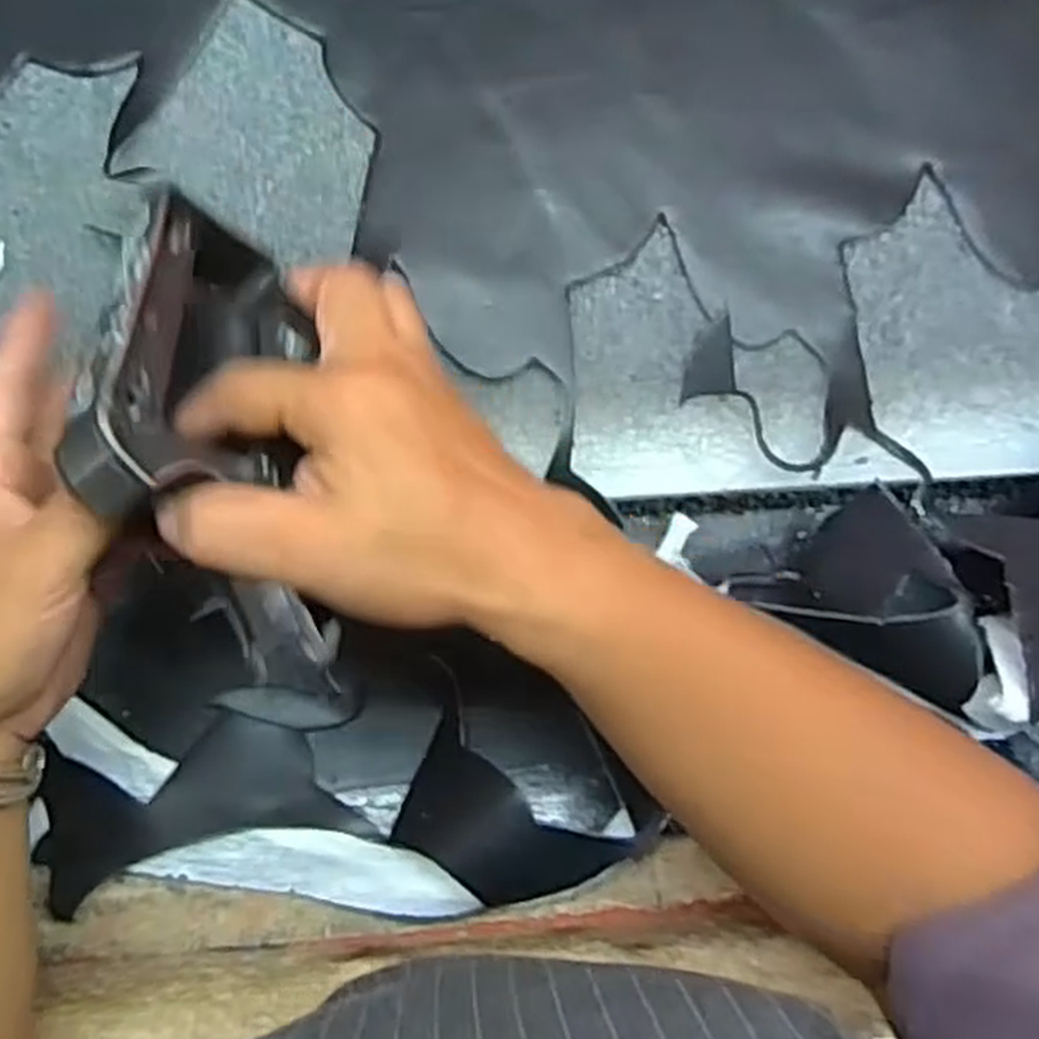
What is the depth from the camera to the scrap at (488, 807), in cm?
40.0
